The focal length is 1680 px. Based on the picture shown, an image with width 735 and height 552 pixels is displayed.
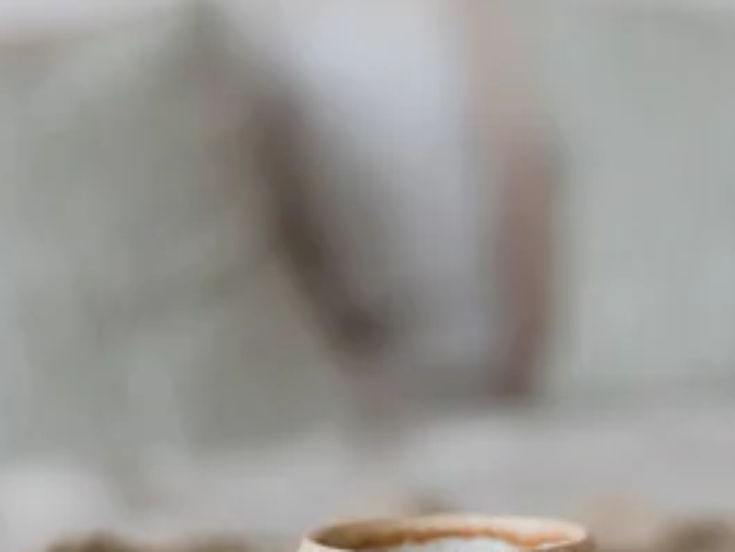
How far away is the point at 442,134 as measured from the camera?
178 cm

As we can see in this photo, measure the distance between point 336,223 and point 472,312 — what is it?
0.55ft

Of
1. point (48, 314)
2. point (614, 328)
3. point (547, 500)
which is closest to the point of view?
point (547, 500)

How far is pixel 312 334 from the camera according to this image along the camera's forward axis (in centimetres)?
148

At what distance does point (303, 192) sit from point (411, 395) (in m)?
0.24

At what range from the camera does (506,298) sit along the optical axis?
1.72m

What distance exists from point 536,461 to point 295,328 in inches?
12.3

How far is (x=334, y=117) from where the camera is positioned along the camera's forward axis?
1.77 meters

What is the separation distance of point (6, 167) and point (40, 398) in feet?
0.67

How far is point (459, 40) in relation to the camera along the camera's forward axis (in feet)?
5.99

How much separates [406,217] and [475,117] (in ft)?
0.44

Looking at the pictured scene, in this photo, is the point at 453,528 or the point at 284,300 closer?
the point at 453,528

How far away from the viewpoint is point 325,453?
130cm

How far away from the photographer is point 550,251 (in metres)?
1.70

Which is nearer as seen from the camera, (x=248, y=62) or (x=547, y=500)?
(x=547, y=500)

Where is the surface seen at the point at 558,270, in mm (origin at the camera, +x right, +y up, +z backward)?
(187, 5, -1639)

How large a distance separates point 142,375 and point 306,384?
0.15 m

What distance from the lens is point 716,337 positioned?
1558 mm

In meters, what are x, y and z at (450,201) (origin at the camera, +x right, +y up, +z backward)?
(0.09, 0.08, -1.76)

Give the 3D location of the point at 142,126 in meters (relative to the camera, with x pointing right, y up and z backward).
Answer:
(-0.20, 0.13, -1.48)

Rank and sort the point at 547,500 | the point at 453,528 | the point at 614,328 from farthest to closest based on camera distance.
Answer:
the point at 614,328, the point at 547,500, the point at 453,528

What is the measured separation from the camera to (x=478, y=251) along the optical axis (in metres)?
1.75

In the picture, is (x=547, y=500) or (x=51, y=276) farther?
(x=51, y=276)
